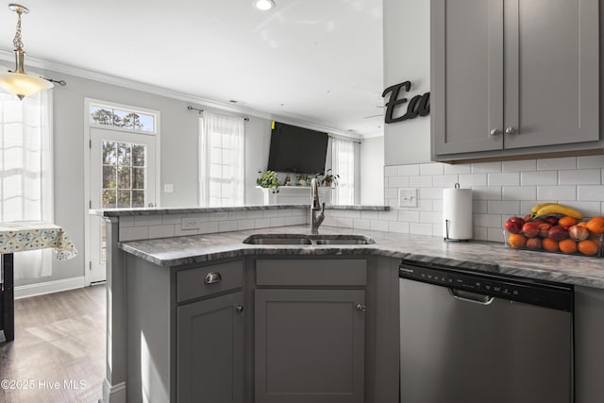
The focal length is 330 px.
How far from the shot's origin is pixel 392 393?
60.3 inches

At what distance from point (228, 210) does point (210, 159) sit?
3.50 m

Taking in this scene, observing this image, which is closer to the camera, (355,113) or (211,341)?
(211,341)

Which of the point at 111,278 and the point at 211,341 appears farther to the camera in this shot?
the point at 111,278

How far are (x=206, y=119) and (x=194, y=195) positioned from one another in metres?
1.25

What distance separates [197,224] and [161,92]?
3523 millimetres

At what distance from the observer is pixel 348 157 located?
816cm

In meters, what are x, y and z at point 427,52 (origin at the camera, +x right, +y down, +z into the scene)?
(0.77, -0.91, 2.04)

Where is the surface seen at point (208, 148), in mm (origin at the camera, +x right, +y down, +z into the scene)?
(-1518, -854, 5395)

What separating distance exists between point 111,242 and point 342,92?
4.17 m

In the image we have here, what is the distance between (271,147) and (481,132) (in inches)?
199

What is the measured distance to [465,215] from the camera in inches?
70.4

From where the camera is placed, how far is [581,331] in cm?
105

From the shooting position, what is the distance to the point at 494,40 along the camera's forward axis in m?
1.49

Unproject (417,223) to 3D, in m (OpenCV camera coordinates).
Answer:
(0.72, 0.14, 2.09)

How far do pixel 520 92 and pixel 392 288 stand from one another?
3.32ft

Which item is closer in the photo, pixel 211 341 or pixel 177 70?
pixel 211 341

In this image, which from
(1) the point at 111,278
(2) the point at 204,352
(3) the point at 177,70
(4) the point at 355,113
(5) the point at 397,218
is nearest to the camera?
(2) the point at 204,352

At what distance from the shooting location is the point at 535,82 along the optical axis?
1.38 meters

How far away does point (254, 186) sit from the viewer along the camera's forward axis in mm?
6121

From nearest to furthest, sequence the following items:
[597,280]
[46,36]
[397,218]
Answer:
1. [597,280]
2. [397,218]
3. [46,36]

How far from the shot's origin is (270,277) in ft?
5.14

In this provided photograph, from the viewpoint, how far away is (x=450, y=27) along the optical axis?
1644 mm
